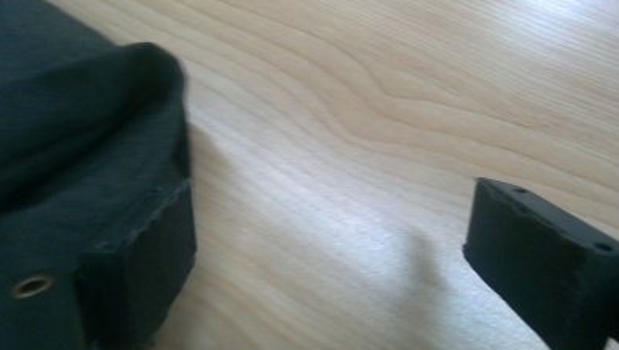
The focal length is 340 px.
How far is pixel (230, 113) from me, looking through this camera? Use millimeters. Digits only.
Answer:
148
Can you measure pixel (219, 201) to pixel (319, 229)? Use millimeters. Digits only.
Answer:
41
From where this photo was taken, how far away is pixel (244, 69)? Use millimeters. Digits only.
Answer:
156
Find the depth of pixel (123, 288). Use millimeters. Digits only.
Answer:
59
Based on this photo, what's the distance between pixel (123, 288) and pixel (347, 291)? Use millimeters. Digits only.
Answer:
79
